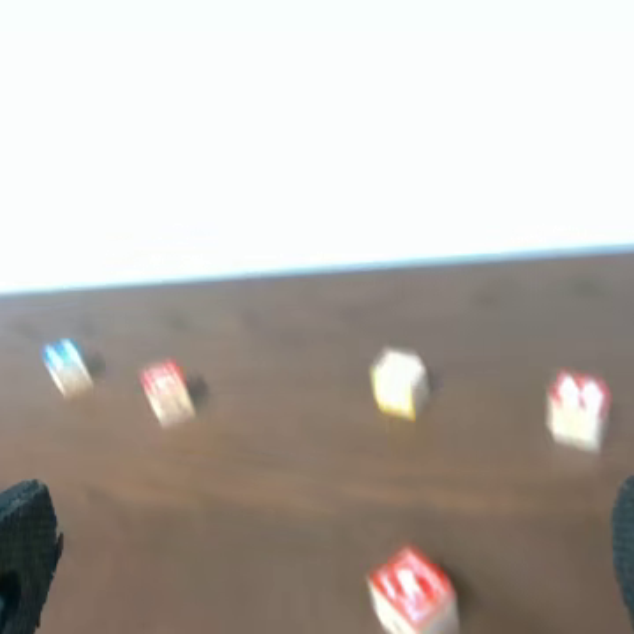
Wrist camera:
What is the Euclidean distance from the gripper fingertips to the block at [411, 589]?

0.215 m

